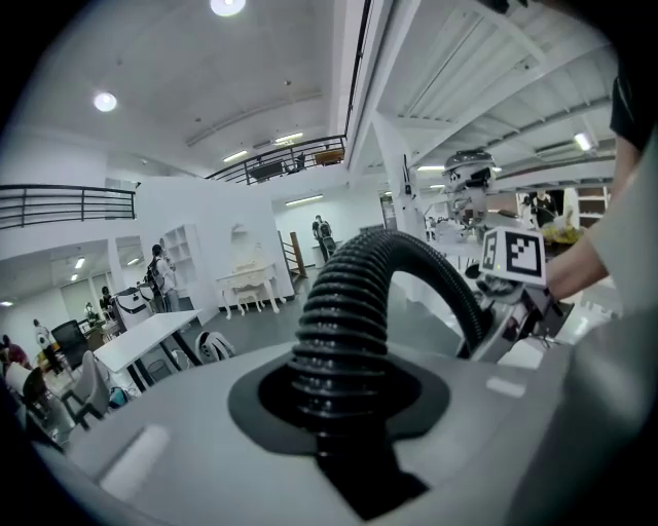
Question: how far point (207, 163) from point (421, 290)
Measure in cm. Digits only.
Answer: 921.6

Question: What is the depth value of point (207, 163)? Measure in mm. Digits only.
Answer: 5259

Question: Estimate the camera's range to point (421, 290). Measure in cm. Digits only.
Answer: 174.5

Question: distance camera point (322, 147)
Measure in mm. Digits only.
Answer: 4206

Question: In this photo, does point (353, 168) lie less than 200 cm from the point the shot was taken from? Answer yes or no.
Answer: no

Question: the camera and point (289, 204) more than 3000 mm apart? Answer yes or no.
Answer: yes

